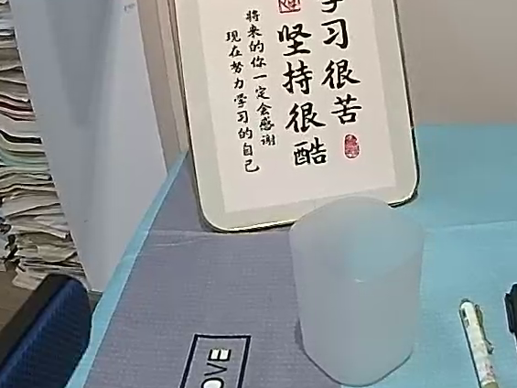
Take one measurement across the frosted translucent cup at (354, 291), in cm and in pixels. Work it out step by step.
True size ≈ 6.8 cm
Opposite edges: (296, 291), (418, 291)
Apparent size = 418 - 296 = 122 px
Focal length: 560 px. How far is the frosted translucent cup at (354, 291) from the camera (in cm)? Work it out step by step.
Distance = focal length · true size / apparent size = 560 · 6.8 / 122 = 31.2 cm
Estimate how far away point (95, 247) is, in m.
0.938
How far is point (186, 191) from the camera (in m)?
0.514
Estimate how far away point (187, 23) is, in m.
0.450
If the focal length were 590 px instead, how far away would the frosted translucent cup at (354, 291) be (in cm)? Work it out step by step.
Distance = focal length · true size / apparent size = 590 · 6.8 / 122 = 32.9 cm
